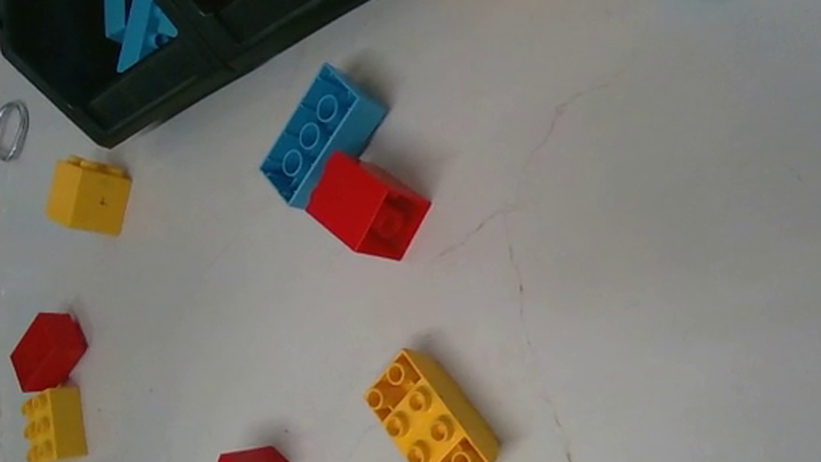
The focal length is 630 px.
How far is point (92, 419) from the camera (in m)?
0.421
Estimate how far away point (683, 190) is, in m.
0.234
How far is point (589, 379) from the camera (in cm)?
24.9
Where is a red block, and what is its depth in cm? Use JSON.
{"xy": [48, 350], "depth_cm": 41.0}
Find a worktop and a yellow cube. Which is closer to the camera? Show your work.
Worktop: pixel (744, 252), depth ~ 22.3 cm
Yellow cube: pixel (87, 193), depth ~ 39.1 cm
Comparison: 22.3 < 39.1
Answer: worktop
